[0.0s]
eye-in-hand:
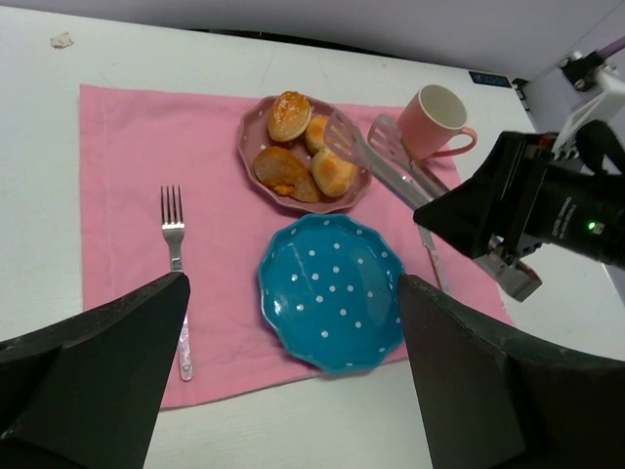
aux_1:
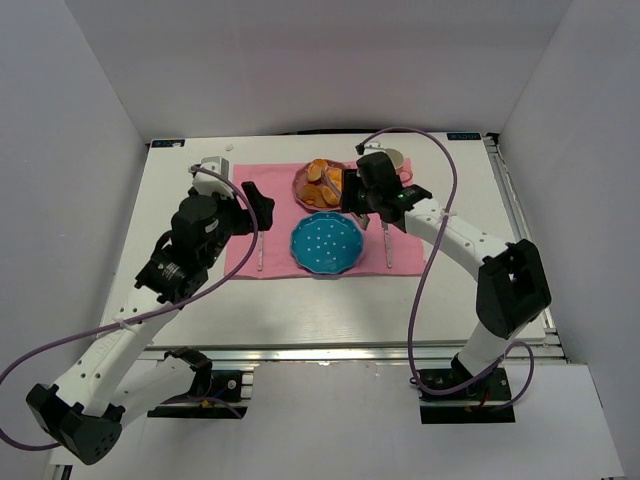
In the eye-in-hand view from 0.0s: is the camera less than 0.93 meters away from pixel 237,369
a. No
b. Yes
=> b. Yes
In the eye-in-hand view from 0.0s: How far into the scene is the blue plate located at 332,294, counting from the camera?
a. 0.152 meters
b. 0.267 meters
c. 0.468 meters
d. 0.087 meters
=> c. 0.468 meters
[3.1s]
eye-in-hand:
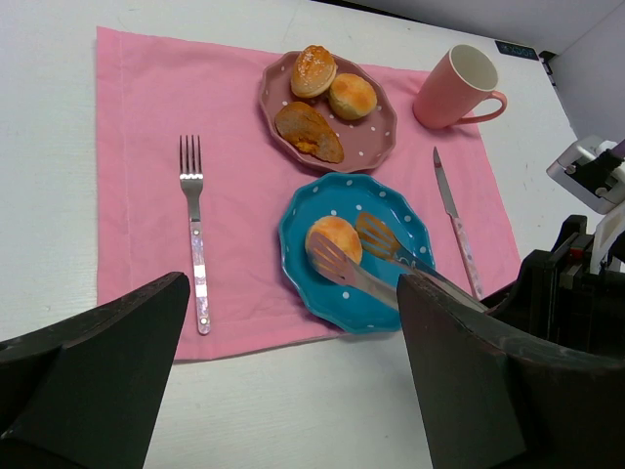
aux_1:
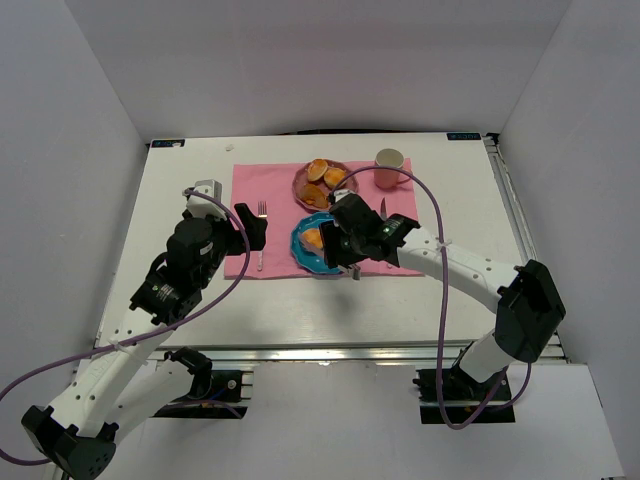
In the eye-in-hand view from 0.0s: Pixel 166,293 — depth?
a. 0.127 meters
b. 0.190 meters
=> a. 0.127 meters
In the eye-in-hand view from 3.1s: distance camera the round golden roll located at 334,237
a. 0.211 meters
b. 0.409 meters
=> b. 0.409 meters
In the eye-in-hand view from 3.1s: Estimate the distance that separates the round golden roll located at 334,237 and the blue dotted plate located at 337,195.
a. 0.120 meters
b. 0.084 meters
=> b. 0.084 meters
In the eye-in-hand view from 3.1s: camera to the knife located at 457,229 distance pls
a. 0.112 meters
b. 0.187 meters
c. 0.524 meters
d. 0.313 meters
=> c. 0.524 meters
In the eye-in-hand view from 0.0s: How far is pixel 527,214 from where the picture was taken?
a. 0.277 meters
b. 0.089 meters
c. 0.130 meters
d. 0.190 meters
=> a. 0.277 meters
